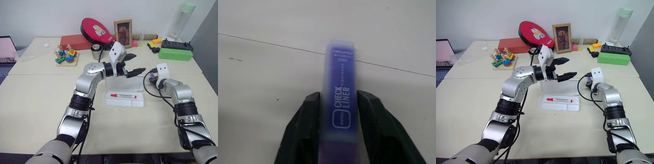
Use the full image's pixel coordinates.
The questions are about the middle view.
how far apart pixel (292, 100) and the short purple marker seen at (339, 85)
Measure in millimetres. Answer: 42 mm.
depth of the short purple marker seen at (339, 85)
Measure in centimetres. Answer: 9.7 cm.
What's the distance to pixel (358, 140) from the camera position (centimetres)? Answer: 8.2 cm.
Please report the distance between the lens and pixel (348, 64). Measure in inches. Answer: 4.2 in.
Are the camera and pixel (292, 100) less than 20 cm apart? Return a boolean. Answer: True
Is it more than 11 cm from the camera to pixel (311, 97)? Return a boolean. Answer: False
